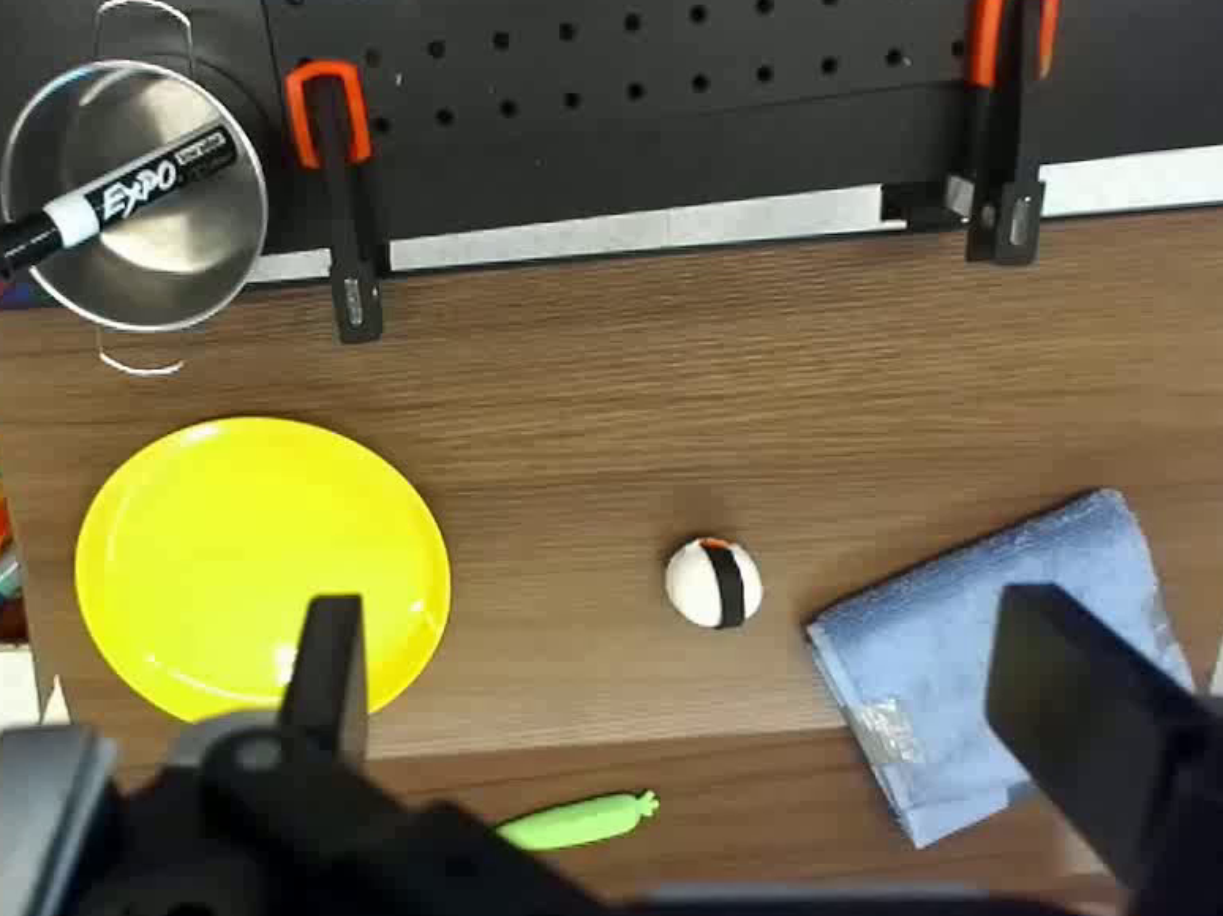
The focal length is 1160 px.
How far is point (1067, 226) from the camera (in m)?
0.534
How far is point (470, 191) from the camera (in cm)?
48.4
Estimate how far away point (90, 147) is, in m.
0.482
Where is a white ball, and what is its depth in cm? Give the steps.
Position in the image: (711, 563)
Opposite edges: (666, 582), (760, 582)
Size in the image = 760 - 666 = 94 px
True size ≈ 4.7 cm
Depth = focal length × true size / size in the image = 1160 × 4.7 / 94 = 58.0 cm
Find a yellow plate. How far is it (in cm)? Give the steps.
Position in the image: (255, 515)
Opposite edges: (76, 577), (446, 555)
Size in the image = √((446 - 76)² + (577 - 555)²) = 371 px
True size ≈ 18.6 cm
Depth = focal length × true size / size in the image = 1160 × 18.6 / 371 = 58.2 cm
